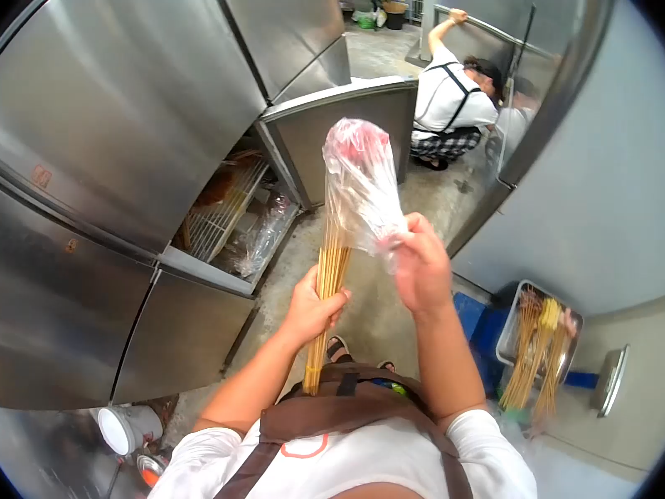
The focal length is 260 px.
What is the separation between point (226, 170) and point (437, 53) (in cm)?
129.5

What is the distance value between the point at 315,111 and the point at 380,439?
2.970ft

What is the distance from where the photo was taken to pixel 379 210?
279 millimetres

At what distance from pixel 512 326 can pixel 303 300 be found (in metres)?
0.794

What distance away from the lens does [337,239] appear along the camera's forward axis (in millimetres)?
328

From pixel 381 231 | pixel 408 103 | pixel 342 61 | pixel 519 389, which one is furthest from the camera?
pixel 342 61

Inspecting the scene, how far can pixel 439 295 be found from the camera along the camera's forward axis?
10.33 inches

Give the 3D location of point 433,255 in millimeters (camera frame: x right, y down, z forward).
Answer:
(106, 6, 254)

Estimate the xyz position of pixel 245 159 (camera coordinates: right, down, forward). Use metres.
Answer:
(-0.387, -0.404, 1.051)

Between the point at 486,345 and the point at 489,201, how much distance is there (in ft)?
2.819

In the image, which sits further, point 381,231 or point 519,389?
point 519,389

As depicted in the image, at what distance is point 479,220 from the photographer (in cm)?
71.9

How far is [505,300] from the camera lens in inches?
45.70

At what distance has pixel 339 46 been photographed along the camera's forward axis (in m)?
0.861

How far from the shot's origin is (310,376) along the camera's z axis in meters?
0.375

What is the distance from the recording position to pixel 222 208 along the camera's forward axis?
1024 mm

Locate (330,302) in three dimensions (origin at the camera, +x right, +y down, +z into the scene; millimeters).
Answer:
(-3, 71, 340)

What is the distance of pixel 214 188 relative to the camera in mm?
1041

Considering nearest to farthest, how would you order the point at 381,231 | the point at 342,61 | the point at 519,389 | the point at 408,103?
the point at 381,231
the point at 519,389
the point at 408,103
the point at 342,61

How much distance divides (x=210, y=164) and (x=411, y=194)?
45.95 inches

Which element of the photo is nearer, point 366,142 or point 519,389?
point 366,142

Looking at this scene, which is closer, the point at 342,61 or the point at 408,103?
the point at 408,103

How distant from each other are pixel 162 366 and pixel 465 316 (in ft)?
4.707
